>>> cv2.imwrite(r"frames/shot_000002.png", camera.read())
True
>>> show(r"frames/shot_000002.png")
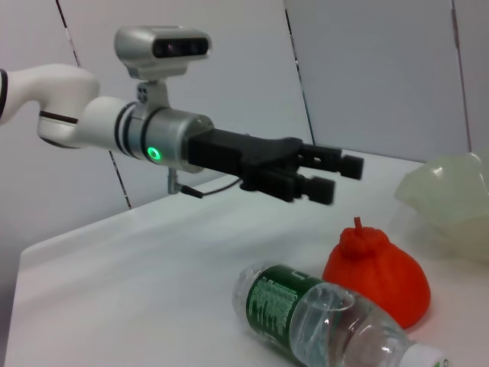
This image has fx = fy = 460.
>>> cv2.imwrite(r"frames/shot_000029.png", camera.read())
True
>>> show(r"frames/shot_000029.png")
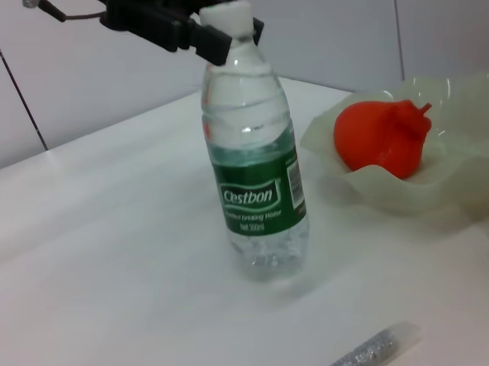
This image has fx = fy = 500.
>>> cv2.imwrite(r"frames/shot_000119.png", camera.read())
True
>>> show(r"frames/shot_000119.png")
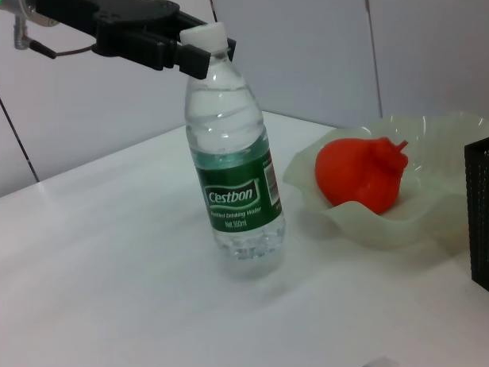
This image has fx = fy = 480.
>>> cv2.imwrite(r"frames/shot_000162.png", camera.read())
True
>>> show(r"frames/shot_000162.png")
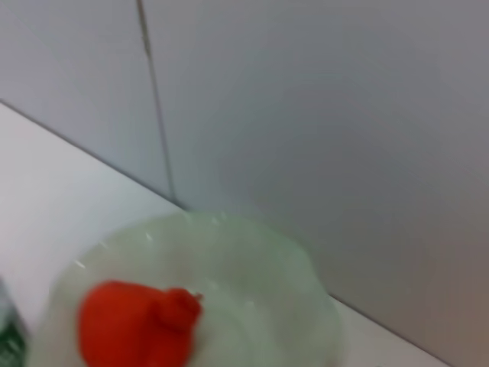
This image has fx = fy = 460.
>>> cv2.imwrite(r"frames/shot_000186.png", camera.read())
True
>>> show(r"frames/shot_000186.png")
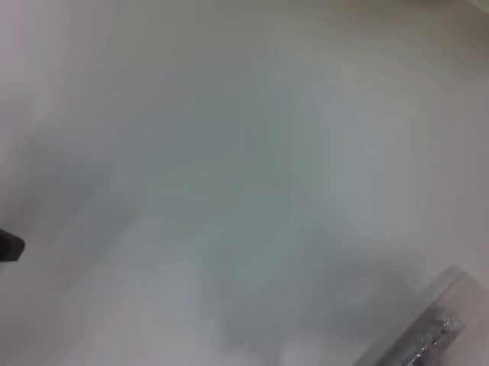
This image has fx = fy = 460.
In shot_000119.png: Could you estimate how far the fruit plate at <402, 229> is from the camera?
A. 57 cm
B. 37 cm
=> B
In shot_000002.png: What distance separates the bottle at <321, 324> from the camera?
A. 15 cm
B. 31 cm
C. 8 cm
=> B
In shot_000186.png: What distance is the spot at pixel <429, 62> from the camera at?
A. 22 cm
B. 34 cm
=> A
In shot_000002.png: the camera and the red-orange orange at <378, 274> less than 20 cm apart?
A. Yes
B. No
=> B
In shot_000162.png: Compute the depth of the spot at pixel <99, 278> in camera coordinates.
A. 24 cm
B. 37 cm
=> B
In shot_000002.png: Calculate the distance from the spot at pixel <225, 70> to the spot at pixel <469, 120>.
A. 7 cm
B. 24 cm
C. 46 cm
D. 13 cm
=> C
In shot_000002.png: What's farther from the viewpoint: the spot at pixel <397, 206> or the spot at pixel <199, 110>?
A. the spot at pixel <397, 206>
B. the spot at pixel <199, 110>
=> B
